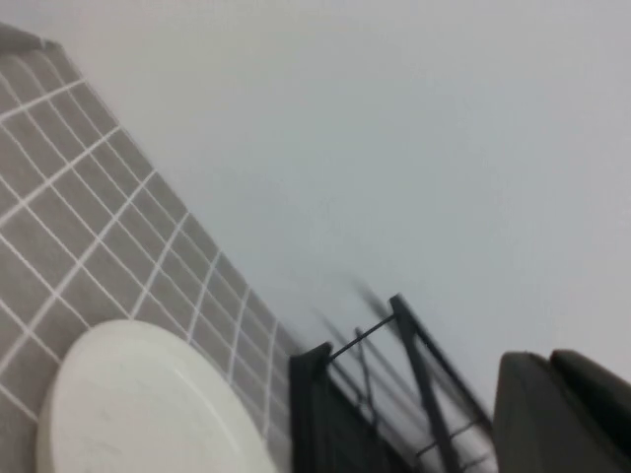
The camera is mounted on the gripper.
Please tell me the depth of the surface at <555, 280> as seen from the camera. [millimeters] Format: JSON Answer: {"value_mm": 589}
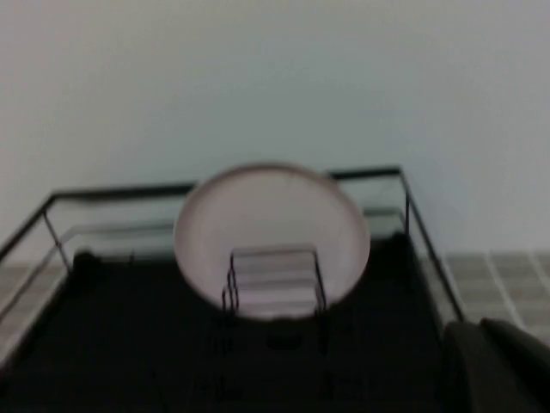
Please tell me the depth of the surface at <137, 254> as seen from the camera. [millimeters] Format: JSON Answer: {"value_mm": 670}
